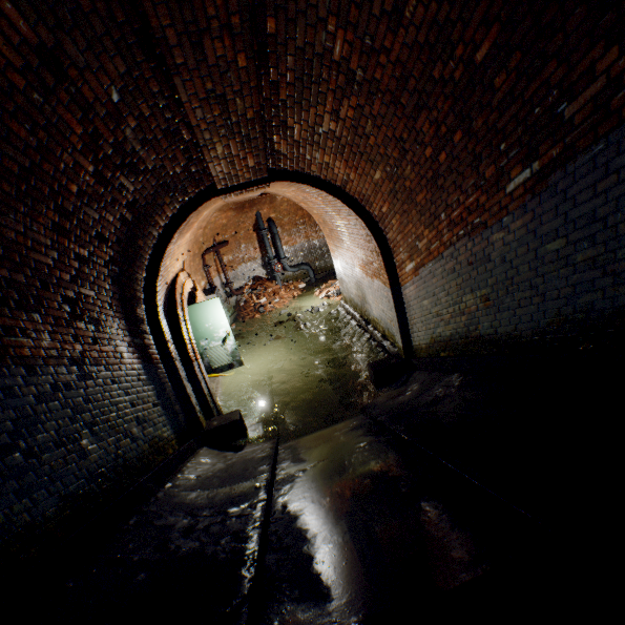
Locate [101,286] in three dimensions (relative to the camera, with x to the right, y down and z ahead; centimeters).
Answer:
(-265, -33, 429)

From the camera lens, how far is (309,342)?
35.0 ft

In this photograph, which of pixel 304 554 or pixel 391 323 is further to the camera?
pixel 391 323

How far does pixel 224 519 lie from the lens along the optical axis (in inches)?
129

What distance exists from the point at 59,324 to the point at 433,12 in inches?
172

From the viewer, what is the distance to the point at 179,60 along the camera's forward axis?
306 cm

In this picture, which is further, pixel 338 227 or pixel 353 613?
pixel 338 227

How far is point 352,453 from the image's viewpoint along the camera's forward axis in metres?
4.33

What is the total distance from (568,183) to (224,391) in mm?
7993

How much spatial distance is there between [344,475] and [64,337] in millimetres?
3253

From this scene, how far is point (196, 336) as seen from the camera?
29.8 feet

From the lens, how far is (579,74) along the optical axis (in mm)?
2204

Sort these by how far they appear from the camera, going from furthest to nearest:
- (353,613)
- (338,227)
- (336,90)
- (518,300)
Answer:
(338,227) → (336,90) → (518,300) → (353,613)

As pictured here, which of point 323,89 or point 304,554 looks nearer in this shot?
point 304,554

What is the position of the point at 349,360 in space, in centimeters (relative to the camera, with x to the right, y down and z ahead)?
(98, 128, 888)

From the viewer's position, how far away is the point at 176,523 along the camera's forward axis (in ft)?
10.8

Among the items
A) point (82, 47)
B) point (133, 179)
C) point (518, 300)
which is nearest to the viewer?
point (82, 47)

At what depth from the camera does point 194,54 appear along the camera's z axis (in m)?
3.05

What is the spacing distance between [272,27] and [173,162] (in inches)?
78.9

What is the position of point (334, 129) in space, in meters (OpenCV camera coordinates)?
(0.29, -2.37, 4.35)

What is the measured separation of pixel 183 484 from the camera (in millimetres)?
4291

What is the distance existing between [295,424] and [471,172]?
580cm

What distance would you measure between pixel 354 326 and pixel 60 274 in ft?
25.4
